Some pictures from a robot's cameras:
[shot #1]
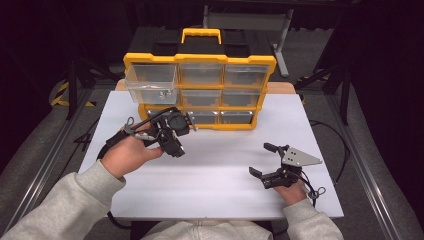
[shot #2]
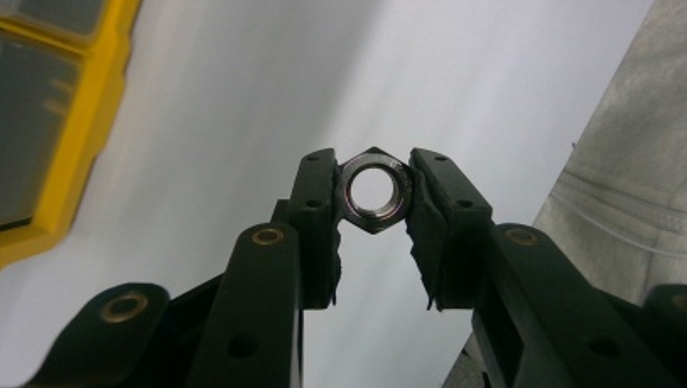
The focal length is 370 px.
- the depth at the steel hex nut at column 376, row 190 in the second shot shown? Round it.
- About 0.26 m from the camera.
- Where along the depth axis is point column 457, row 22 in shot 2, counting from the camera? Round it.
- 0.24 m or so.
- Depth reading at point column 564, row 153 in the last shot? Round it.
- Approximately 0.25 m.
